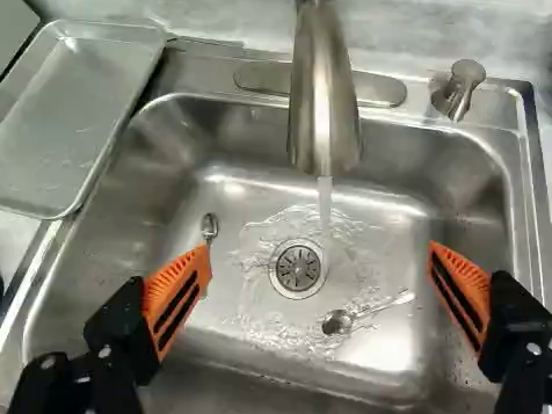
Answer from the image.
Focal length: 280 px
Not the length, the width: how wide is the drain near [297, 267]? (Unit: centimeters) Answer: approx. 10.4 centimeters
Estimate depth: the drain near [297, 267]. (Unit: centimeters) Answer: approx. 51.8 centimeters
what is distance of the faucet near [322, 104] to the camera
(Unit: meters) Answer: approx. 0.167 meters
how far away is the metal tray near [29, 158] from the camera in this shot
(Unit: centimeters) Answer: approx. 37.6 centimeters
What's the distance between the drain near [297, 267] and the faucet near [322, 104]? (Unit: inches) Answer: approx. 16.0 inches
